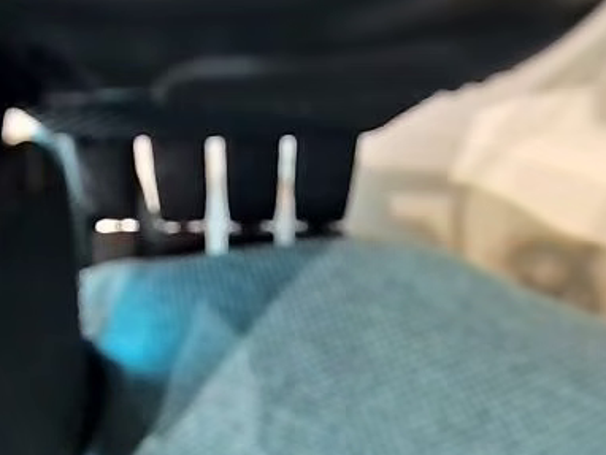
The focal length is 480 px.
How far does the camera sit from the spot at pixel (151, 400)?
About 8.4 cm.
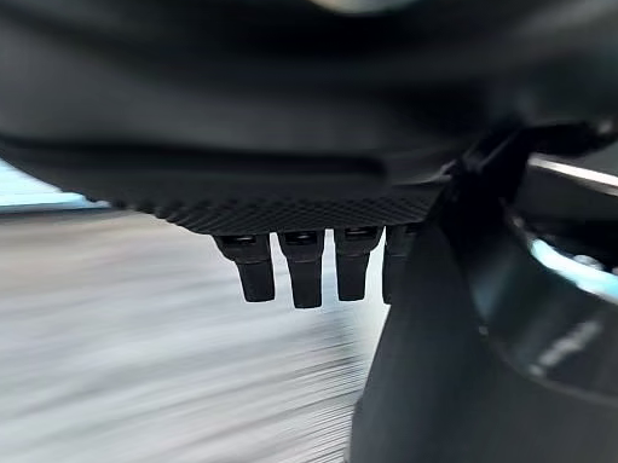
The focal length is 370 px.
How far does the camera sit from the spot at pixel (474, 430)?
About 5.9 cm.
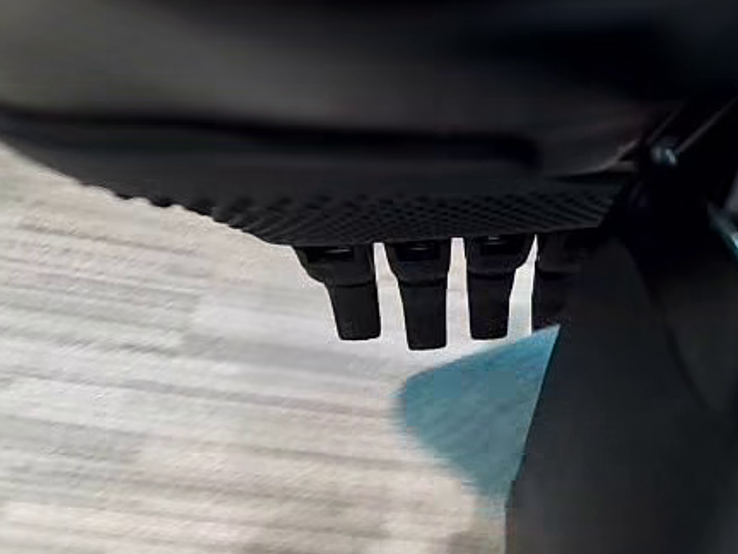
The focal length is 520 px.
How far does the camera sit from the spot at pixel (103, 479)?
About 62.8 cm.
